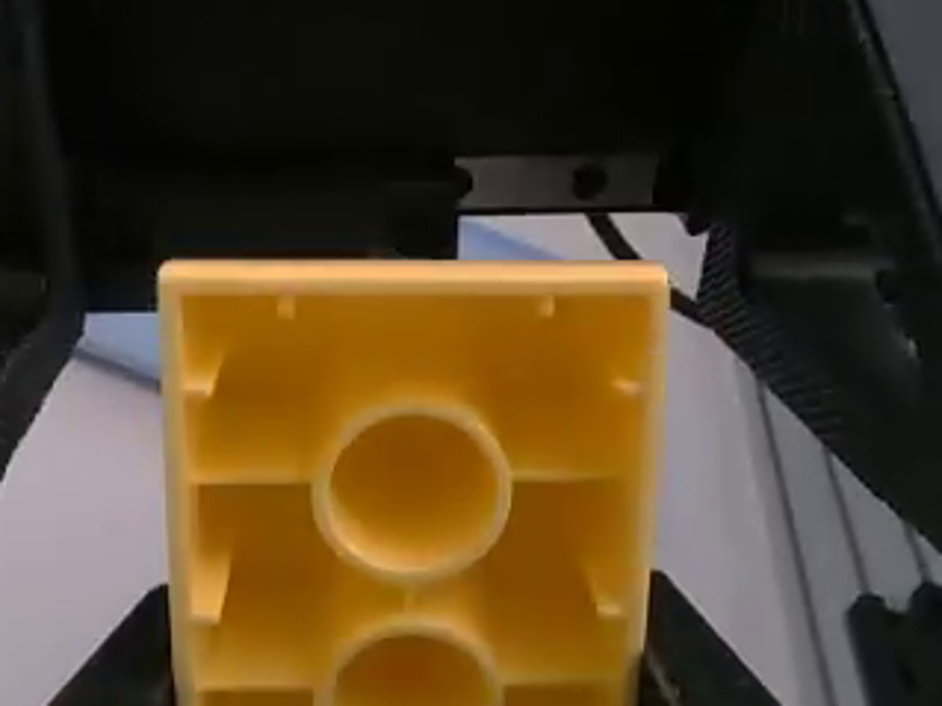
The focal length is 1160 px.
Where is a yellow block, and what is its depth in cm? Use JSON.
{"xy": [420, 580], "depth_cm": 7.6}
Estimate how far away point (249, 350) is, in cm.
7.5
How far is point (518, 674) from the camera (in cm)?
7.8
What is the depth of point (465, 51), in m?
0.150
